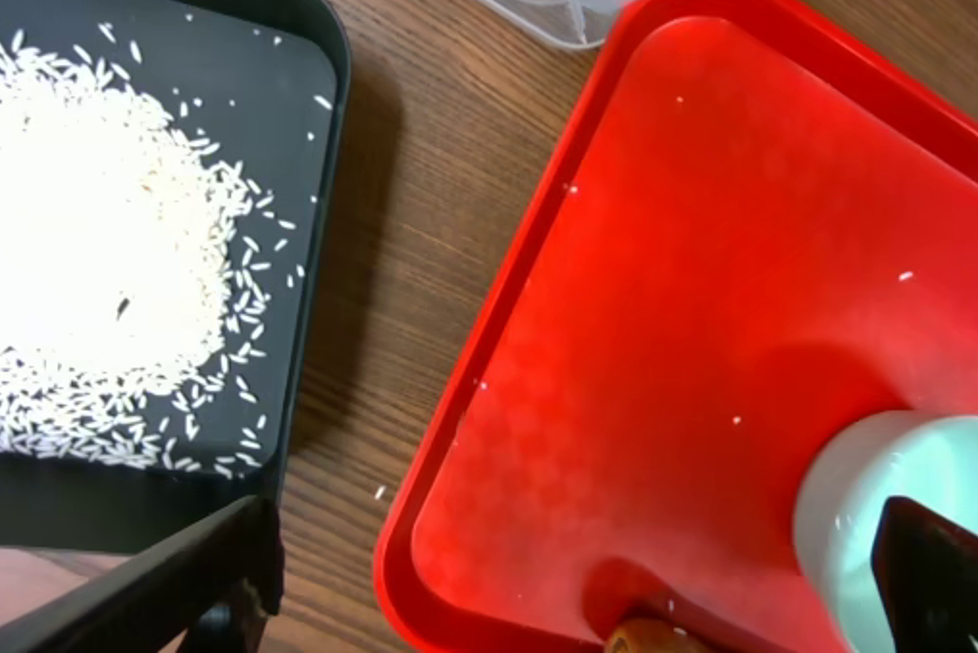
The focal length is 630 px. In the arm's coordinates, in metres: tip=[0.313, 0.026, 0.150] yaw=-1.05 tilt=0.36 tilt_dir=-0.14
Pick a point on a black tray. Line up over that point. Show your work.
Black tray: pixel (66, 505)
Going straight down, the gripper lands at: (493, 328)
Gap right in the picture ≈ -0.146 m
Gap up in the picture ≈ -0.053 m
Picture right, in the arm's axes = (cos(yaw), sin(yaw)) = (cos(-1.05), sin(-1.05)) = (0.498, -0.867)
Picture up, in the arm's axes = (-sin(yaw), cos(yaw)) = (0.867, 0.498)
Move = gap right × picture right + gap up × picture up = -0.146 × (0.498, -0.867) + (-0.053) × (0.867, 0.498) = (-0.119, 0.100) m
New position = tip + move = (0.313, 0.026) + (-0.119, 0.100) = (0.194, 0.126) m
Length of the move = √((-0.119)² + 0.100²) = 0.155 m
Already lined up (within 0.02 m)? 0.155 ≥ 0.02, so no
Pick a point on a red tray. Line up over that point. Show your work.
Red tray: pixel (797, 264)
Going straight down, the gripper lands at: (493, 328)
Gap right in the picture ≈ 0.134 m
Gap up in the picture ≈ 0.022 m
Picture right, in the arm's axes = (cos(yaw), sin(yaw)) = (cos(-1.05), sin(-1.05)) = (0.498, -0.867)
Picture up, in the arm's axes = (-sin(yaw), cos(yaw)) = (0.867, 0.498)
Move = gap right × picture right + gap up × picture up = 0.134 × (0.498, -0.867) + 0.022 × (0.867, 0.498) = (0.086, -0.105) m
New position = tip + move = (0.313, 0.026) + (0.086, -0.105) = (0.399, -0.079) m
Length of the move = √(0.086² + (-0.105)²) = 0.136 m
Already lined up (within 0.02 m)? 0.136 ≥ 0.02, so no
